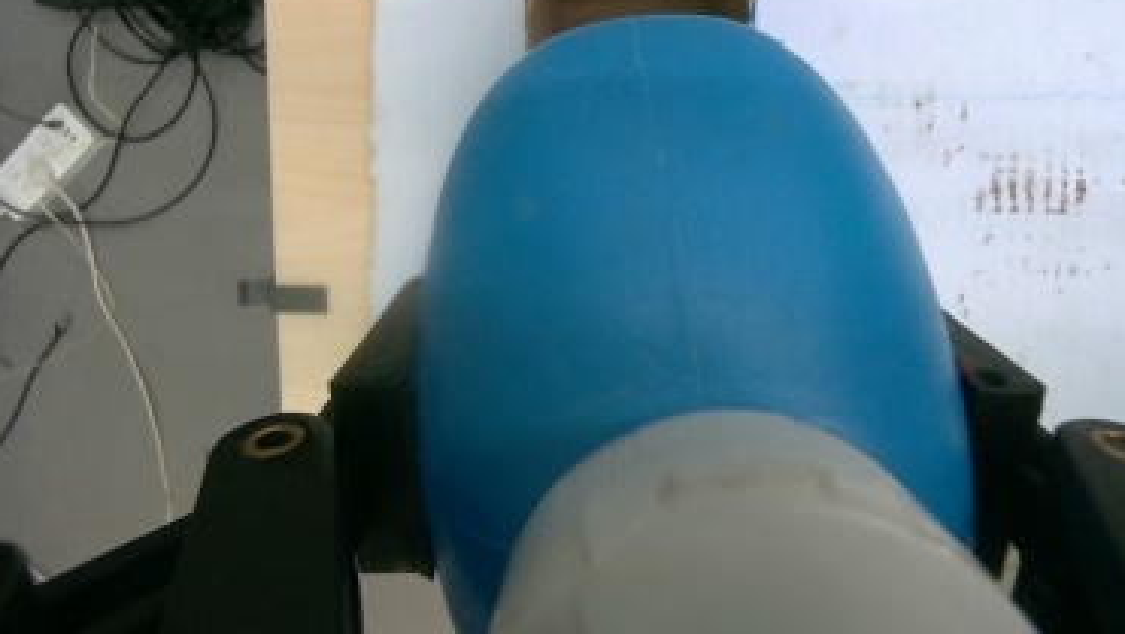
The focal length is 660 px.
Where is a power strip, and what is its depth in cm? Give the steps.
Pixel: (37, 159)
Opposite edges: (23, 143), (65, 183)
Size in the image = √((65 − 23)² + (183 − 143)²) = 58 px
Real size ≈ 10.3 cm
Depth = focal length × real size / size in the image = 660 × 10.3 / 58 = 117.2 cm
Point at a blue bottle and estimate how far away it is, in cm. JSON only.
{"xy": [674, 271], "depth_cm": 7.0}
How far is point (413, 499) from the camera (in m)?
0.077
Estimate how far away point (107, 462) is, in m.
1.319
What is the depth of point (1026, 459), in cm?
7.6
